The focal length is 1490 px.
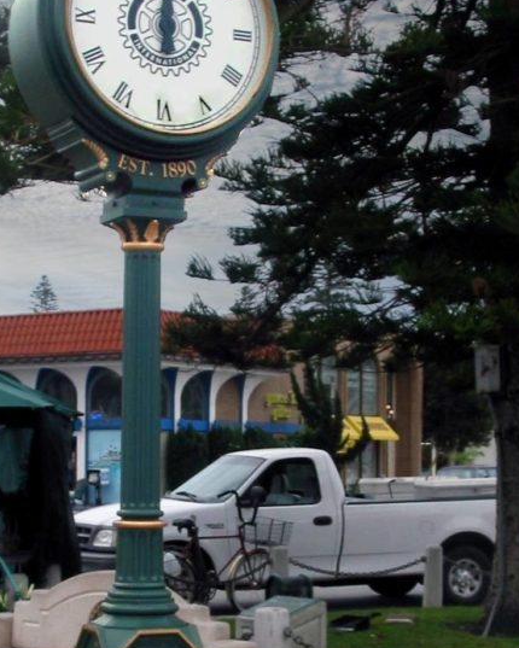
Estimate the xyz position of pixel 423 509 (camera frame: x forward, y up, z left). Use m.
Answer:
(19.34, -2.41, -2.11)

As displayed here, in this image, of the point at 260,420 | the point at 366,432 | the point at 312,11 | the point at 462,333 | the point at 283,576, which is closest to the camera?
the point at 462,333

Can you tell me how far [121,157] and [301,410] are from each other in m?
32.5

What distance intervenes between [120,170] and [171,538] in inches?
527

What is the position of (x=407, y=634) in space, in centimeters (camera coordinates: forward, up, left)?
(1476, -308, -147)

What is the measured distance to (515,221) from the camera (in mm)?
11716

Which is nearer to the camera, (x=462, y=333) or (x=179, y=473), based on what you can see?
(x=462, y=333)

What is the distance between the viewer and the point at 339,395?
41051 mm

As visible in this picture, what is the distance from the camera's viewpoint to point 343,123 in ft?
47.0

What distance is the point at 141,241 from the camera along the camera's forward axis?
211 inches

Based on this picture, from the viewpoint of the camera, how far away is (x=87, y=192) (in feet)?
18.7

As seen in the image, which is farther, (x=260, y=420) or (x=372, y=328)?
(x=260, y=420)

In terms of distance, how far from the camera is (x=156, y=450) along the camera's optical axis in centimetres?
519

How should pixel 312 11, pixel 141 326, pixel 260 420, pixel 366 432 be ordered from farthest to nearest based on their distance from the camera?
pixel 260 420
pixel 366 432
pixel 312 11
pixel 141 326

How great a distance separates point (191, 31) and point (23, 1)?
0.63 meters

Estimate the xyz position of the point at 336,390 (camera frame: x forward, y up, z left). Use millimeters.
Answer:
(45482, -2031, -2321)

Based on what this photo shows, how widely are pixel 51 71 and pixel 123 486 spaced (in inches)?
58.7

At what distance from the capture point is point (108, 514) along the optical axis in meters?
20.0

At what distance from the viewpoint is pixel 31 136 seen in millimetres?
12660

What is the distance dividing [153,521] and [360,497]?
1530cm

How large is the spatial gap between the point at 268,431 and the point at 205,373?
15.1ft

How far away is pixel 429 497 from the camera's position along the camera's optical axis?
19.9m

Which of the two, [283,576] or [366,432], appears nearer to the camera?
[283,576]
